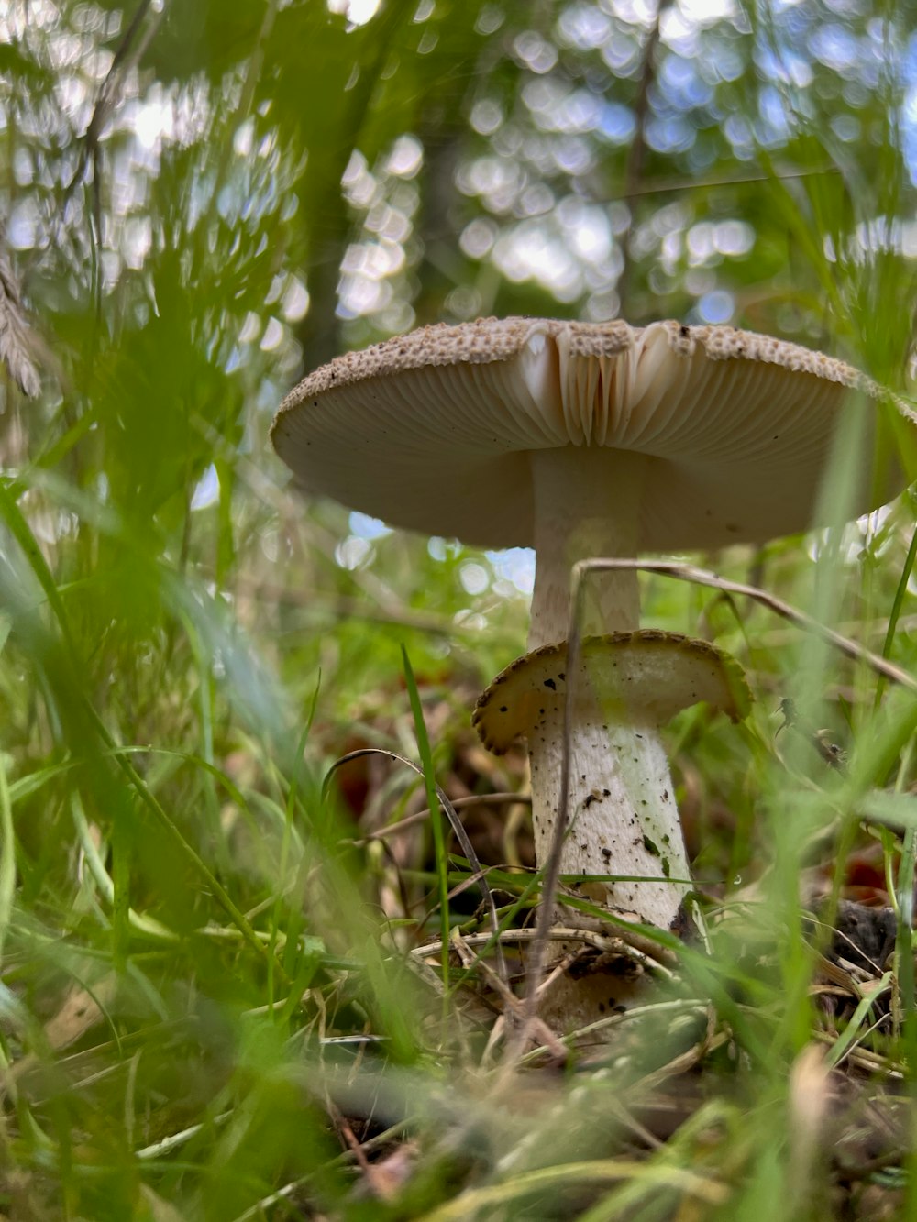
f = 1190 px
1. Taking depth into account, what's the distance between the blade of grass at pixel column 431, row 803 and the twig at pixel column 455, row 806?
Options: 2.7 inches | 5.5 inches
2.7 inches
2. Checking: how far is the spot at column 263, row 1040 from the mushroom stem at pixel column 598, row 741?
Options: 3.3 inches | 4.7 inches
3.3 inches
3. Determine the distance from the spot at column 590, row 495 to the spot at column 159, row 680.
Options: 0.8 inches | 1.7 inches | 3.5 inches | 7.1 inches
3.5 inches
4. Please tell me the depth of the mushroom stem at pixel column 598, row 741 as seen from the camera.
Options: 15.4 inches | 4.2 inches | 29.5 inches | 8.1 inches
8.1 inches
